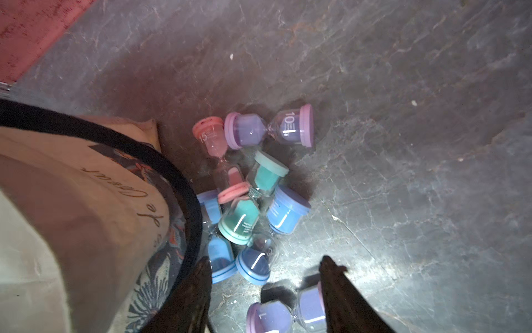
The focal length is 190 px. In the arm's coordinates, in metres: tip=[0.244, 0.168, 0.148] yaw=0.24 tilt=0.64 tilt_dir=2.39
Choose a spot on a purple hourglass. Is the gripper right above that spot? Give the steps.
Purple hourglass: pixel (287, 315)
Where the gripper would land: (308, 216)
Error right in the image ≈ -0.021 m
Error up in the image ≈ -0.099 m
Image right, in the arm's axes = (cos(yaw), sin(yaw)) = (cos(0.24), sin(0.24)) = (0.971, 0.238)
Image up, in the arm's axes = (-sin(yaw), cos(yaw)) = (-0.238, 0.971)
Move = error right · image right + error up · image up = -0.021 · (0.971, 0.238) + (-0.099) · (-0.238, 0.971) = (0.003, -0.101) m
Target = tip + move = (0.244, 0.168) + (0.003, -0.101) = (0.247, 0.067) m
Length of the move = √(0.003² + (-0.101)²) = 0.101 m
Lined up (within 0.02 m)? 0.101 ≥ 0.02, so no
